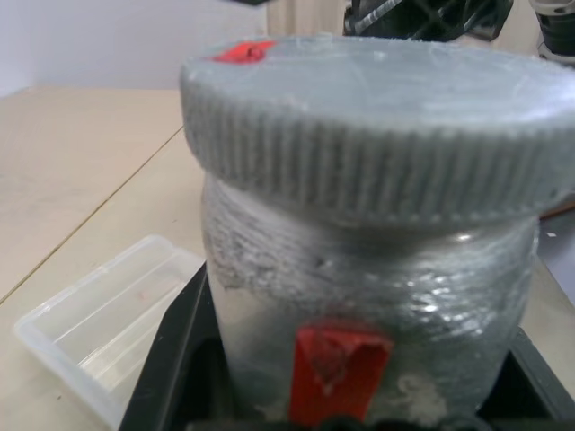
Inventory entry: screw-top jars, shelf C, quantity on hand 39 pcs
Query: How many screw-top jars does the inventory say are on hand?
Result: 39 pcs
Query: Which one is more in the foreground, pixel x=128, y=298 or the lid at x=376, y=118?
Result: The lid at x=376, y=118
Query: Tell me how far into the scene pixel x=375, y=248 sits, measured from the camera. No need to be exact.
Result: About 5 cm
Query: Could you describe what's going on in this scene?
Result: A silvery, scuffed container with a grey ribbed cap and red patches fills much of the view, seen very close up. Black gripper parts show at the bottom, and an empty clear plastic tray rests on a pale wooden surface to the left. More dark equipment is visible in the background at the top right.
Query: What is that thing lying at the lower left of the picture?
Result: It's an empty, shallow, clear plastic tray.
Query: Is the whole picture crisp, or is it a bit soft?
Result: A bit soft and blurry
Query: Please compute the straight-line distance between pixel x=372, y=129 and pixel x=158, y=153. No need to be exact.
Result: About 42 cm
